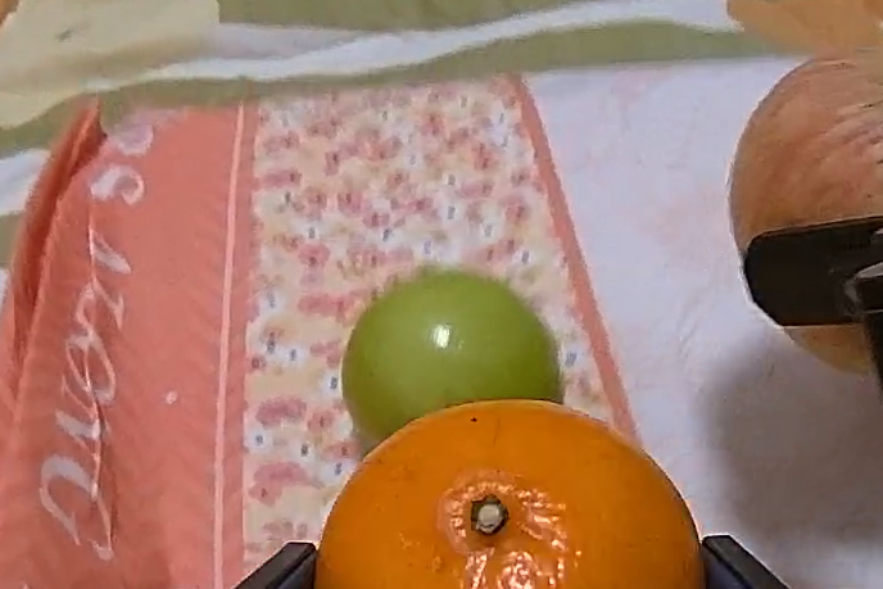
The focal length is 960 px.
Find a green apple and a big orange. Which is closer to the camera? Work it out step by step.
Green apple: pixel (445, 335), depth ≈ 22.6 cm
Big orange: pixel (510, 578), depth ≈ 12.2 cm
Compare the depths: 12.2 < 22.6
Closer: big orange
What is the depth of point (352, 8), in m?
0.752
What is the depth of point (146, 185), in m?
0.329
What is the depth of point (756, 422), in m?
0.264
